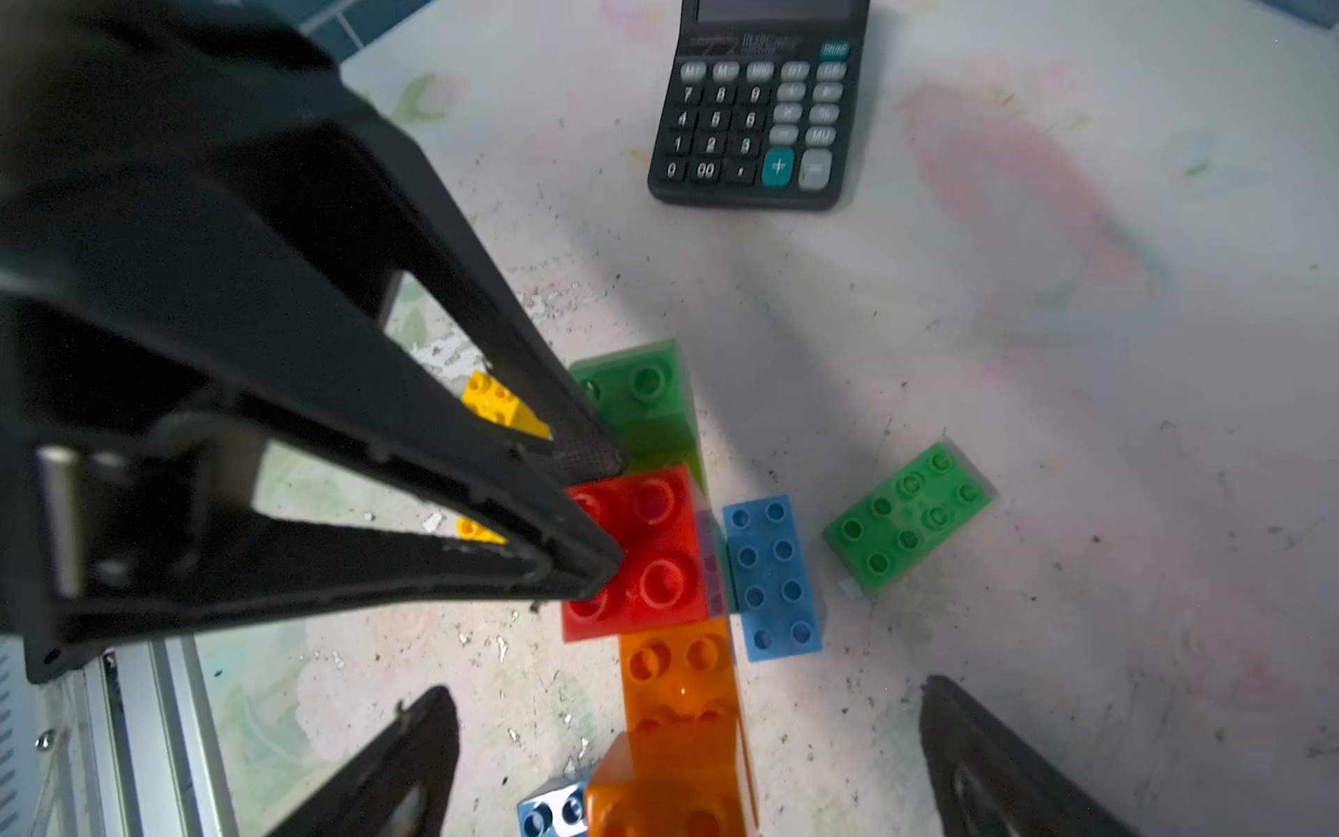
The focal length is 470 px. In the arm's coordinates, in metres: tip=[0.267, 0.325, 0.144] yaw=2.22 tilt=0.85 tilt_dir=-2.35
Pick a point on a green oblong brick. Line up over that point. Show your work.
Green oblong brick: pixel (906, 515)
Spot straight below the gripper: (693, 690)
Error right in the image ≈ 0.083 m
Error up in the image ≈ 0.059 m
Image right, in the arm's axes = (cos(yaw), sin(yaw)) = (cos(2.22), sin(2.22)) = (-0.605, 0.797)
Image up, in the arm's axes = (-sin(yaw), cos(yaw)) = (-0.797, -0.605)
Move = error right * image right + error up * image up = 0.083 * (-0.605, 0.797) + 0.059 * (-0.797, -0.605) = (-0.097, 0.030) m
New position = tip + move = (0.267, 0.325) + (-0.097, 0.030) = (0.170, 0.355) m
Distance to move = sqrt((-0.097)^2 + 0.030^2) = 0.102 m
Already lined up (within 0.02 m)? 0.102 >= 0.02, so no
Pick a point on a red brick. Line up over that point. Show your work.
Red brick: pixel (651, 552)
Spot straight below the gripper: (693, 690)
Error right in the image ≈ -0.004 m
Error up in the image ≈ 0.027 m
Image right, in the arm's axes = (cos(yaw), sin(yaw)) = (cos(2.22), sin(2.22)) = (-0.605, 0.797)
Image up, in the arm's axes = (-sin(yaw), cos(yaw)) = (-0.797, -0.605)
Move = error right * image right + error up * image up = -0.004 * (-0.605, 0.797) + 0.027 * (-0.797, -0.605) = (-0.019, -0.020) m
New position = tip + move = (0.267, 0.325) + (-0.019, -0.020) = (0.248, 0.305) m
Distance to move = sqrt((-0.019)^2 + (-0.020)^2) = 0.028 m
Already lined up (within 0.02 m)? 0.028 >= 0.02, so no
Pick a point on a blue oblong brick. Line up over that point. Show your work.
Blue oblong brick: pixel (770, 577)
Spot straight below the gripper: (693, 690)
Error right in the image ≈ 0.023 m
Error up in the image ≈ 0.034 m
Image right, in the arm's axes = (cos(yaw), sin(yaw)) = (cos(2.22), sin(2.22)) = (-0.605, 0.797)
Image up, in the arm's axes = (-sin(yaw), cos(yaw)) = (-0.797, -0.605)
Move = error right * image right + error up * image up = 0.023 * (-0.605, 0.797) + 0.034 * (-0.797, -0.605) = (-0.041, -0.002) m
New position = tip + move = (0.267, 0.325) + (-0.041, -0.002) = (0.226, 0.323) m
Distance to move = sqrt((-0.041)^2 + (-0.002)^2) = 0.041 m
Already lined up (within 0.02 m)? 0.041 >= 0.02, so no
